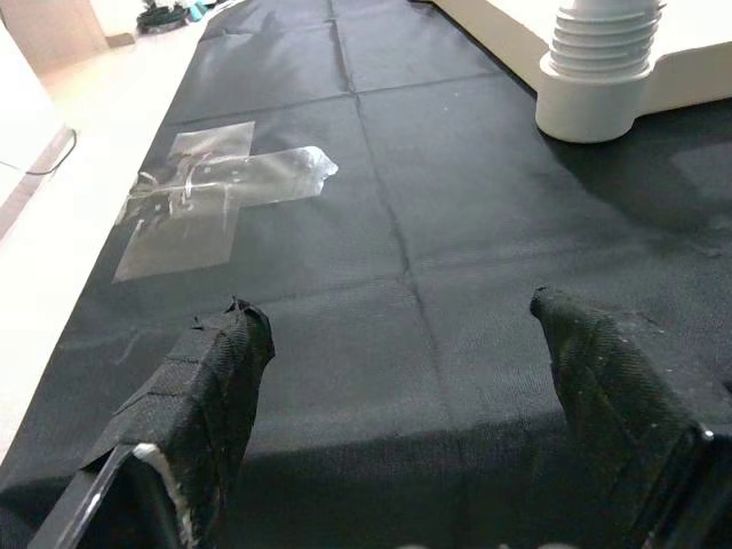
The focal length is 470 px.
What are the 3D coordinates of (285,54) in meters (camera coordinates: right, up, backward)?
(-0.081, 0.211, -0.439)

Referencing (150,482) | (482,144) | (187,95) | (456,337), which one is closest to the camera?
(150,482)

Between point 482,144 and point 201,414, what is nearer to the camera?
point 201,414

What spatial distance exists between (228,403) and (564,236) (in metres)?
0.18

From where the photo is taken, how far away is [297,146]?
1.004ft

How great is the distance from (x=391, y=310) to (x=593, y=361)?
4.65 inches

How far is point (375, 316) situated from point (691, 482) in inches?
5.49

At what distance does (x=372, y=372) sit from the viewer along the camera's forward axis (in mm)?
173

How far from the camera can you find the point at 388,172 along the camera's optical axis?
272 mm

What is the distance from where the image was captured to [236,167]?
0.29 m

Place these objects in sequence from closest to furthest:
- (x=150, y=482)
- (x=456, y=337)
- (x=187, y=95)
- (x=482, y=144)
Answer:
(x=150, y=482) < (x=456, y=337) < (x=482, y=144) < (x=187, y=95)

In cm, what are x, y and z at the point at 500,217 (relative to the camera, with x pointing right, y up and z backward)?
(6.4, 2.9, -23.0)

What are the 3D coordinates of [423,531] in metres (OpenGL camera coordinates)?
(0.017, -0.082, -0.150)

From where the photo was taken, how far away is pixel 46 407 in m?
0.18

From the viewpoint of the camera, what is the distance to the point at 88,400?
0.18m

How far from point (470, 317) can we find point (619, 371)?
11.4 cm

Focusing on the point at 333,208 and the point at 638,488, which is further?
the point at 333,208

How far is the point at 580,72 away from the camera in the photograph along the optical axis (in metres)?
0.25

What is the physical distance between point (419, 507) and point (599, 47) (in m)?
0.23

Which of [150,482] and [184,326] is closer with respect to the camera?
[150,482]

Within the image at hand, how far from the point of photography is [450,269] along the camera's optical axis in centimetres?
20.8

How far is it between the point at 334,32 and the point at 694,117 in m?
0.33

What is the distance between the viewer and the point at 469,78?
0.35m
